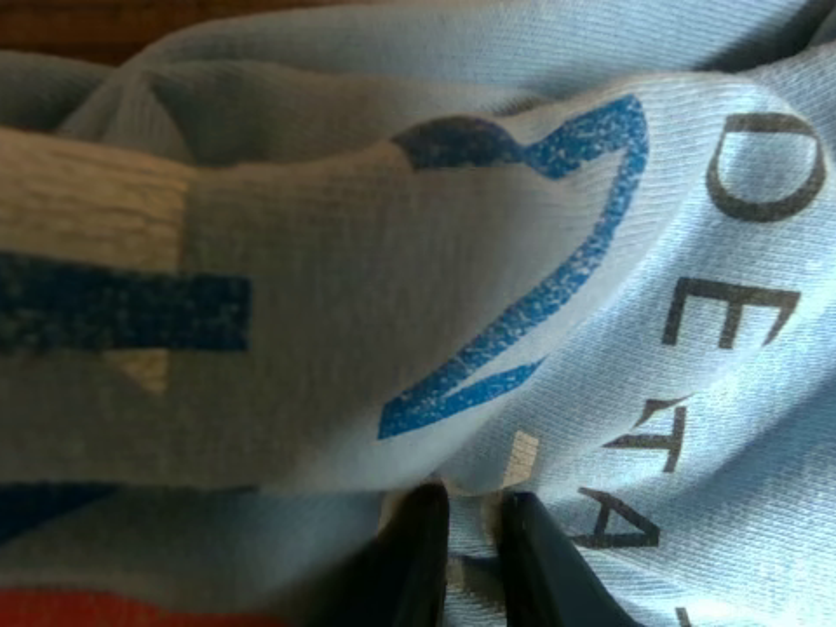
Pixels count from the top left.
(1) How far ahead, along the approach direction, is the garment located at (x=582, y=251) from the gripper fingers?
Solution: 0.3 inches
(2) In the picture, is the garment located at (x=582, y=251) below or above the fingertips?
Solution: above
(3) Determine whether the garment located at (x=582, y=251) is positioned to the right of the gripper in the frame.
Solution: yes
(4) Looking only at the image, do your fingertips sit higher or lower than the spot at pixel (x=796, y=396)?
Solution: lower
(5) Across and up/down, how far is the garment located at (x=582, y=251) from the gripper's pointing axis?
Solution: right 0.6 inches; up 1.8 inches
